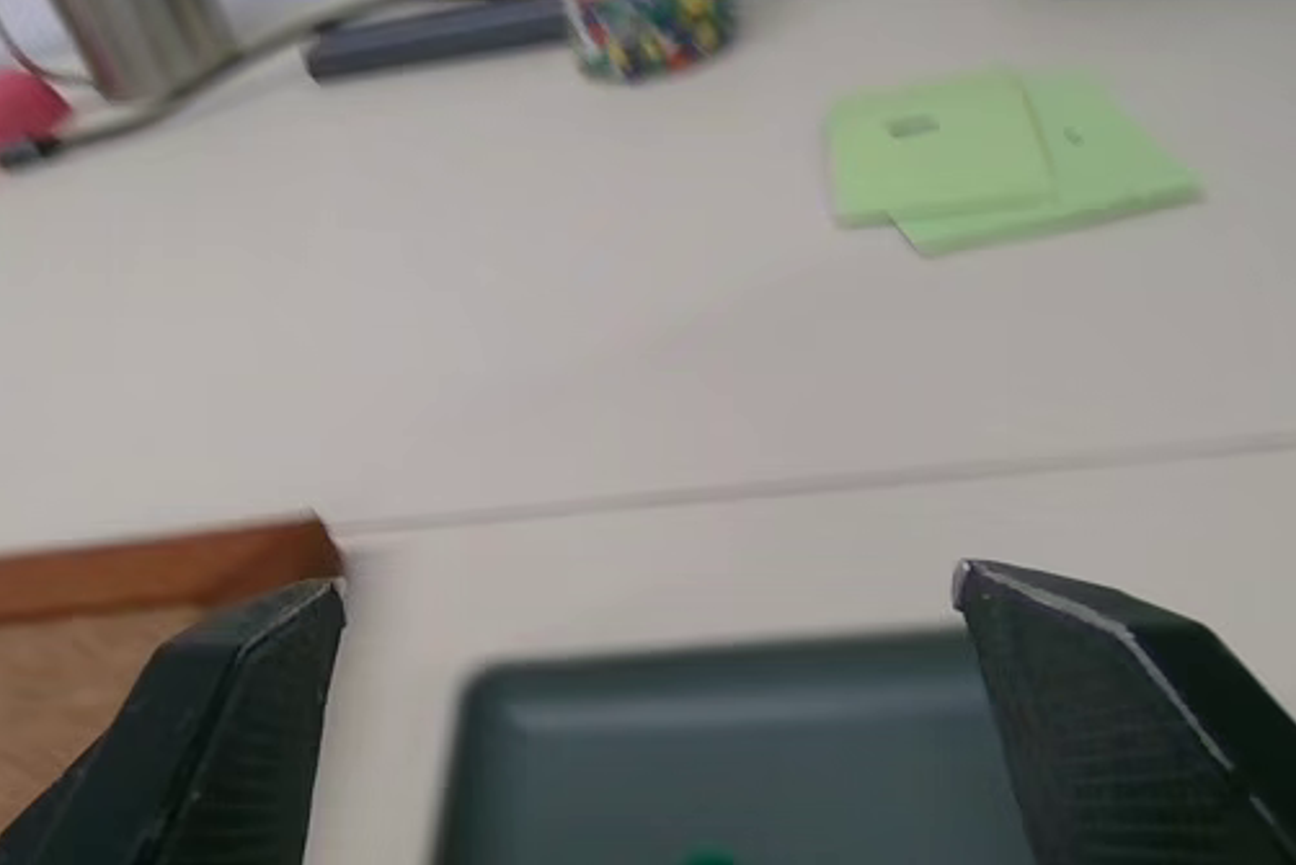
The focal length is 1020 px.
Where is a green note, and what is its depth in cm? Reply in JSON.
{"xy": [938, 148], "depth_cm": 27.8}
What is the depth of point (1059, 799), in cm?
8.4
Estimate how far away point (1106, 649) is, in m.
0.076
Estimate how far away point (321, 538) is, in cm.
19.5
